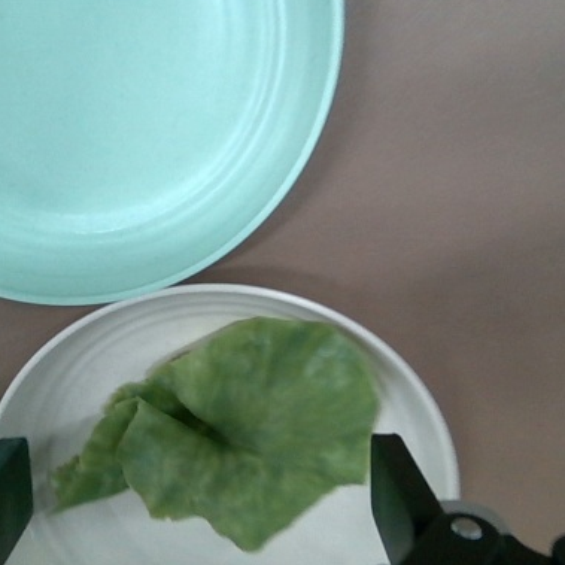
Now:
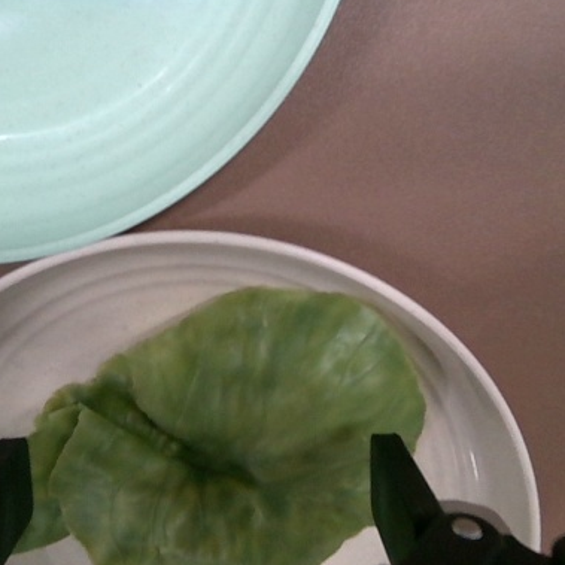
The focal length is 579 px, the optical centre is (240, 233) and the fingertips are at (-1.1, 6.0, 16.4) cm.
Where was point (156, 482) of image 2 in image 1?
[191, 452]
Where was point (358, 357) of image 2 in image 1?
[331, 366]
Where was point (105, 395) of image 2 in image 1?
[154, 391]
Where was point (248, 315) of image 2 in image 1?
[255, 336]
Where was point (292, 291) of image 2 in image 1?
[286, 320]
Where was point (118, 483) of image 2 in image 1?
[165, 452]
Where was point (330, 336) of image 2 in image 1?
[312, 352]
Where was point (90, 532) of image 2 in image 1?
[144, 486]
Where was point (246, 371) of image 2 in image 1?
[254, 375]
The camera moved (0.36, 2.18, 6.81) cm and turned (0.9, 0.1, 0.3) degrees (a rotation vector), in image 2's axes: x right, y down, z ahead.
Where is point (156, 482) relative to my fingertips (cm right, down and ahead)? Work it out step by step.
In image 1: (191, 452)
Lens distortion: small
Without the rotation = (191, 452) rotated by (-0.9, -0.1, -0.3) degrees = (191, 463)
Parallax in x = 191 - 156 = 35 px
Pixels from centre = 191 - 240 = -49 px
Depth = (focal length * move right - pixels from centre * move ahead) / parallax = (579 * 0.36 - (-49) * 6.81) / 35 = (208.44 - (-333.69)) / 35 = 542.13 / 35 = 15.5 cm
Right of the camera = (x - centre x) * depth / focal length = (156 - 240) * 15.5 / 579 = -2.2 cm
Down from the camera = (y - centre y) * depth / focal length = (482 - 233) * 15.5 / 579 = 6.7 cm
From the fingertips = (right, down, depth) - fingertips = (-2.2, 6.7, 15.5) - (-1.1, 6.0, 16.4) = (-1.1, 0.7, -0.9) cm
Would closing now pinch that exact spot? yes
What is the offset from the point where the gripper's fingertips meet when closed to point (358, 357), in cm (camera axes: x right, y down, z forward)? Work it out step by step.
In image 1: (331, 366)
Lens distortion: small
Without the rotation = (331, 366) rotated by (-0.9, -0.1, -0.3) degrees = (331, 375)
Parallax in x = 331 - 358 = -27 px
Pixels from centre = 331 - 240 = 91 px
Depth = (focal length * move right - pixels from centre * move ahead) / parallax = (579 * 0.36 - 91 * 6.81) / (-27) = (208.44 - 619.71) / (-27) = -411.27 / (-27) = 15.2 cm
Right of the camera = (x - centre x) * depth / focal length = (358 - 240) * 15.2 / 579 = 3.1 cm
Down from the camera = (y - centre y) * depth / focal length = (357 - 233) * 15.2 / 579 = 3.3 cm
From the fingertips = (right, down, depth) - fingertips = (3.1, 3.3, 15.2) - (-1.1, 6.0, 16.4) = (4.2, -2.7, -1.2) cm
Would closing now pinch that exact spot? no
